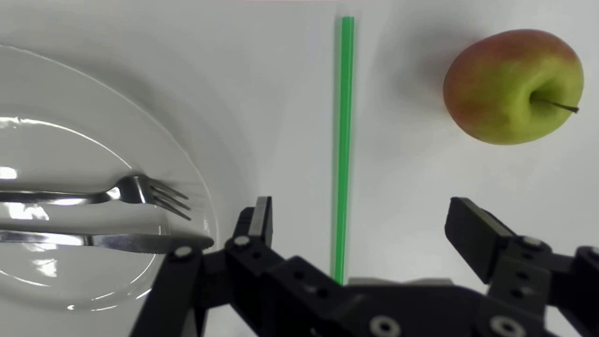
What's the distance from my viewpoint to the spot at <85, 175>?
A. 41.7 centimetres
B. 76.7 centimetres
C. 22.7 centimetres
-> C. 22.7 centimetres
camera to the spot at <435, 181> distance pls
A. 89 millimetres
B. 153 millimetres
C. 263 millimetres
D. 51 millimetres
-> C. 263 millimetres
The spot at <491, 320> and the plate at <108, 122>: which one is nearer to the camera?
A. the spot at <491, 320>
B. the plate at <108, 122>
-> A. the spot at <491, 320>
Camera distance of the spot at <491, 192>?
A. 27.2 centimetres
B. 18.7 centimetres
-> A. 27.2 centimetres
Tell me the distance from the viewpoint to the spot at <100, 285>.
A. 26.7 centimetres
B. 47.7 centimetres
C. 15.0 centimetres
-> A. 26.7 centimetres
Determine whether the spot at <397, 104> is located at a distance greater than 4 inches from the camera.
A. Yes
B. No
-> A. Yes
